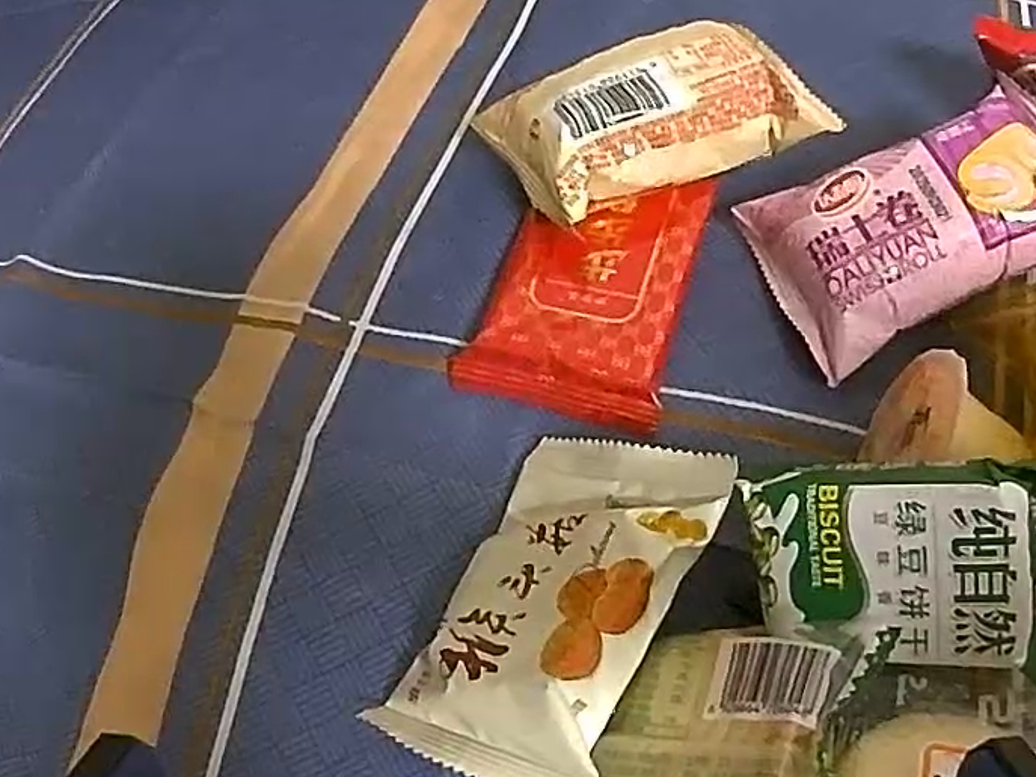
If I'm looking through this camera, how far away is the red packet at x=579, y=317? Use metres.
approx. 0.256 metres
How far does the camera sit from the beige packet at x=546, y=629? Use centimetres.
approx. 19.5 centimetres
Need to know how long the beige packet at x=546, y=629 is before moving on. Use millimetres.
approx. 87 millimetres
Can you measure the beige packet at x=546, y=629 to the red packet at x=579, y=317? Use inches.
approx. 3.9 inches
